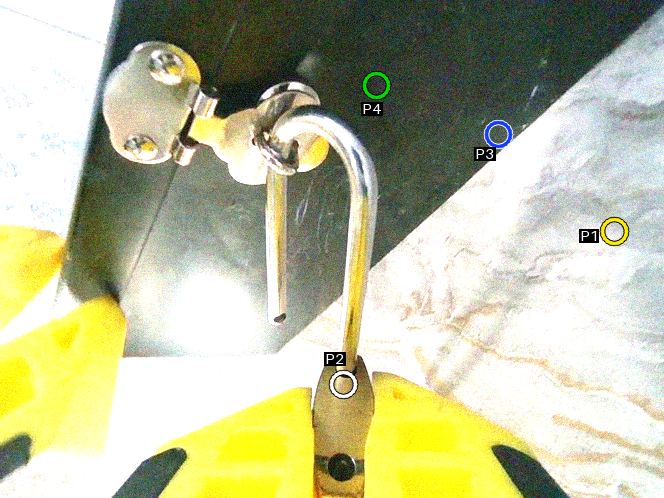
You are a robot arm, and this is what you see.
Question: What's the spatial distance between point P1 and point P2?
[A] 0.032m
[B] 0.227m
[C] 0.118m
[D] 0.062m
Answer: D

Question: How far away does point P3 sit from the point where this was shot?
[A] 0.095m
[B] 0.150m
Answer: A

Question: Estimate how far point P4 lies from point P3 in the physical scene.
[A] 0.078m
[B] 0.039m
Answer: B

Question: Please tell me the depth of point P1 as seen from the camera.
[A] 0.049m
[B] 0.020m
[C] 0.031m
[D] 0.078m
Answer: D

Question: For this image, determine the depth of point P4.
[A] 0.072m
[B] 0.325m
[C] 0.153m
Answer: A

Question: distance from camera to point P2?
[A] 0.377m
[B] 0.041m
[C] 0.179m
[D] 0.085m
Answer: D

